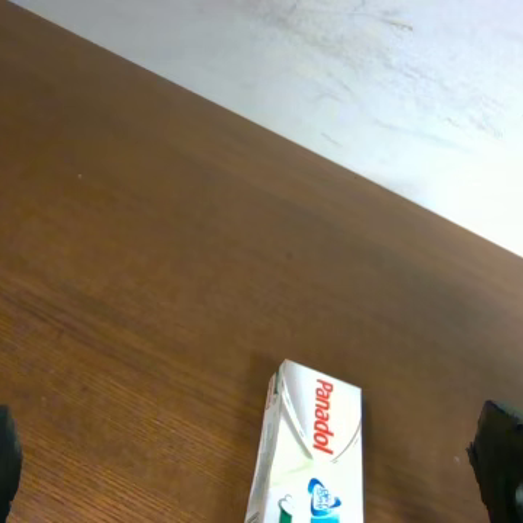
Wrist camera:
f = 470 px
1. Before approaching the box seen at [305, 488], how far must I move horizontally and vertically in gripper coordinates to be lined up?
Right: 26 mm, then down: 122 mm
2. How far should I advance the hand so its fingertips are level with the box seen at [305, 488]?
82 mm
